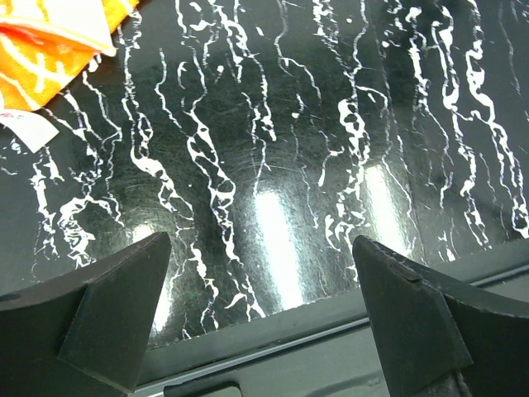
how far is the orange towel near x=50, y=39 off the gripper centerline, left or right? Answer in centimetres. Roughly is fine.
Best guess: 19 centimetres to the left.
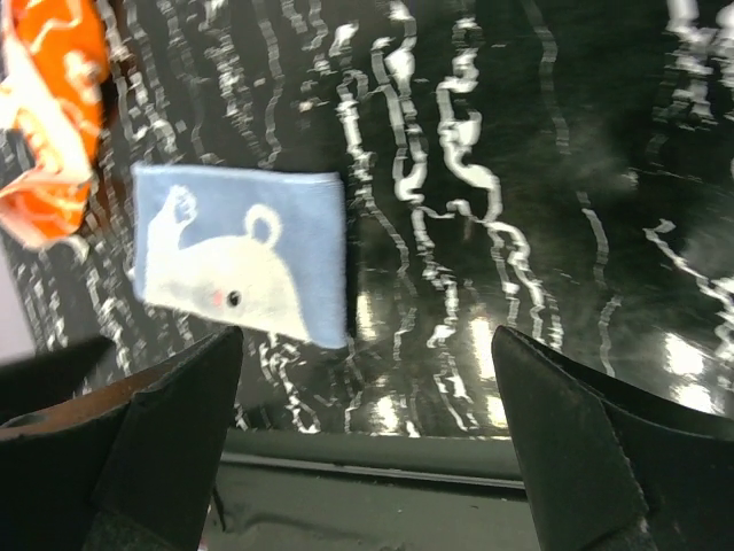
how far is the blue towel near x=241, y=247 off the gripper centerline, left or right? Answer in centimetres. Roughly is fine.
Best guess: 10 centimetres to the left.
